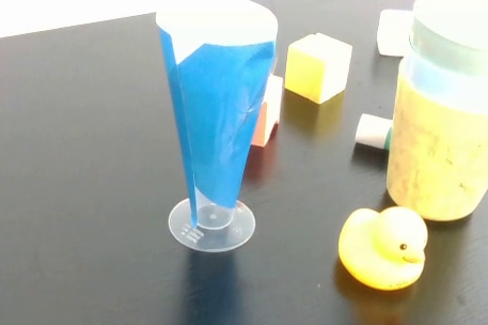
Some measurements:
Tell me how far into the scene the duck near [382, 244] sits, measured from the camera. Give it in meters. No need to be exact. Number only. 0.35
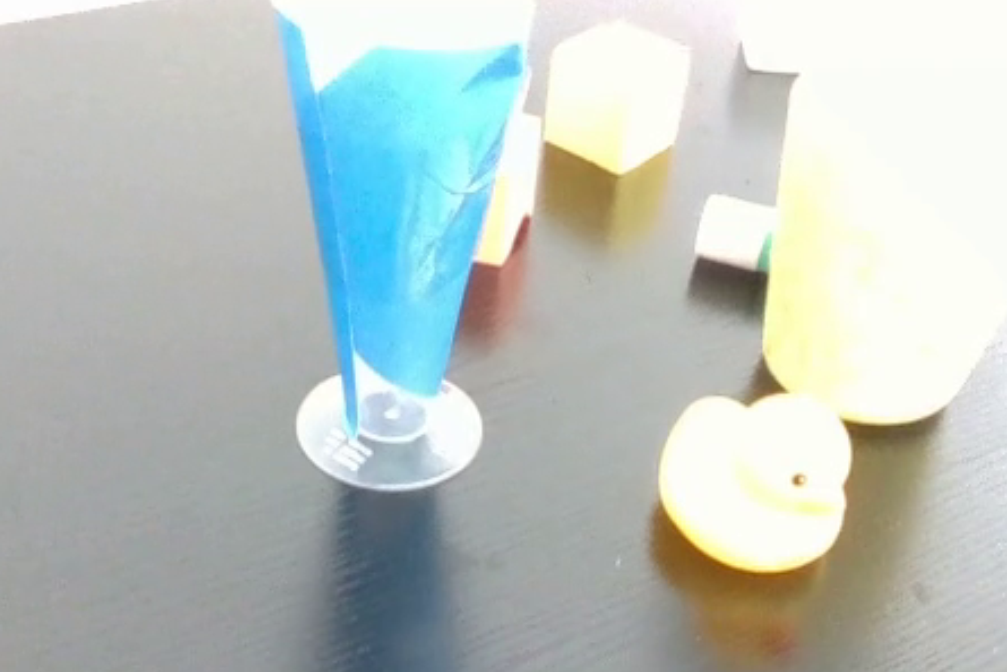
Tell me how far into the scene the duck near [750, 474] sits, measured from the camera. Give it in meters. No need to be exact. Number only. 0.35
